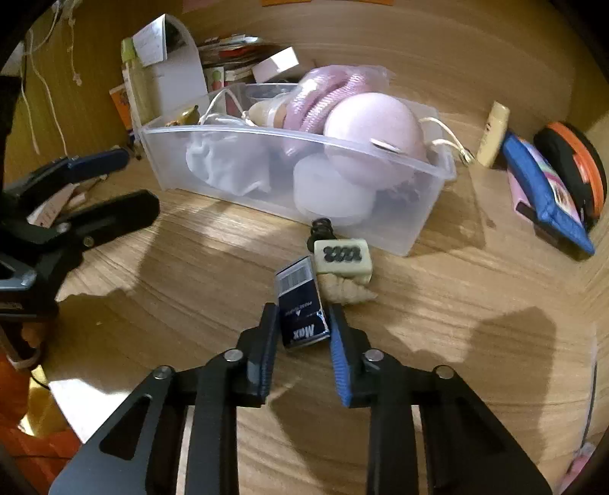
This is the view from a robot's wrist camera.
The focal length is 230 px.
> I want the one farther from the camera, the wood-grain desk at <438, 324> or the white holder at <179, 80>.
The white holder is further away.
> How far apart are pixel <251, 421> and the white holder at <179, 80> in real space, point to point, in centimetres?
About 40.8 centimetres apart.
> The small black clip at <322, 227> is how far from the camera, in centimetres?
It's about 15.2 centimetres away.
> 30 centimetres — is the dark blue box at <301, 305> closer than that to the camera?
yes
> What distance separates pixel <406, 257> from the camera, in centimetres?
15.5 centimetres from the camera.
